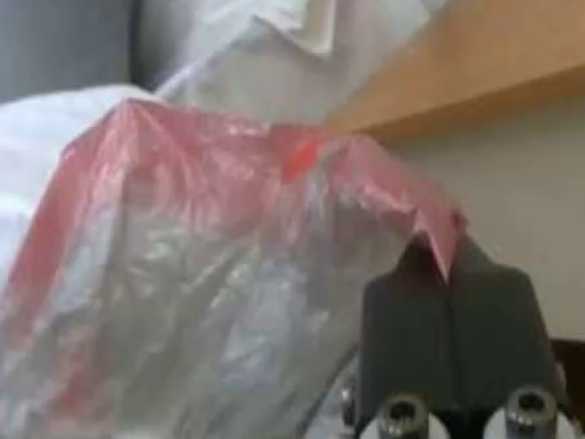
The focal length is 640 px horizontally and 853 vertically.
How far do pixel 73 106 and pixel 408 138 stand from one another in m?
0.281

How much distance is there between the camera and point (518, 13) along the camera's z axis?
49.2cm

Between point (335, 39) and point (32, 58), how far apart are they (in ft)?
1.016

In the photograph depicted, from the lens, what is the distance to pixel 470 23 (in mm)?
567

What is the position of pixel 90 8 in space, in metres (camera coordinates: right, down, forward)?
(-0.205, -0.164, 0.695)

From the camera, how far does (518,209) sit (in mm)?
440

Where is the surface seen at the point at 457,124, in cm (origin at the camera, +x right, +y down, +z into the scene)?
(11.1, -4.8, 42.1)

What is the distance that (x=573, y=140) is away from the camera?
0.379 m

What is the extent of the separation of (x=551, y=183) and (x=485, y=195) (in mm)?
58

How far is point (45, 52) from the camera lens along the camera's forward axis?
2.226 feet

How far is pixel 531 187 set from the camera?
0.422 m

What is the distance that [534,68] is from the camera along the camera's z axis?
0.372 metres

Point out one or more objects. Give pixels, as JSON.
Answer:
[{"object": "garbage bag", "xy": [179, 284]}]

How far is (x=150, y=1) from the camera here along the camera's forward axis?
776mm

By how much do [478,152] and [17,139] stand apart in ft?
1.082
